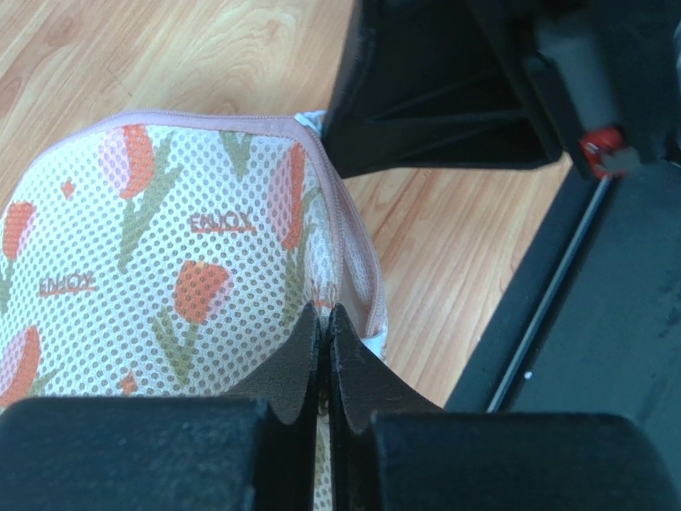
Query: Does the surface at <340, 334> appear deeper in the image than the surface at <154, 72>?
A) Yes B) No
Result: B
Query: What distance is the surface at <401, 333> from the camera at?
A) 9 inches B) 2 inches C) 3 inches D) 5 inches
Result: A
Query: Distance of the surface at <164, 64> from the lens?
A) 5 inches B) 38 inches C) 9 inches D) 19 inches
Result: C
